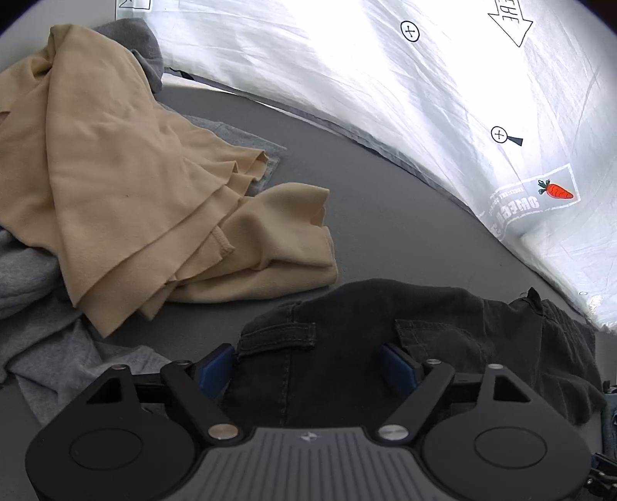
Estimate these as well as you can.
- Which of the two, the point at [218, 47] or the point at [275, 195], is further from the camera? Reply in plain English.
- The point at [218, 47] lies farther out.
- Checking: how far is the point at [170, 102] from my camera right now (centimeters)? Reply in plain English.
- 26.9cm.
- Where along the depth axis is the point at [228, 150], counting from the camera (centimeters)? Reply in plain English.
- Maybe 24.5cm.
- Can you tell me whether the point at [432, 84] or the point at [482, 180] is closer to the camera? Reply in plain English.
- The closer one is the point at [432, 84].
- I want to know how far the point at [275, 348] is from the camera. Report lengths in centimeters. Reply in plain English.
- That's 12.9cm.
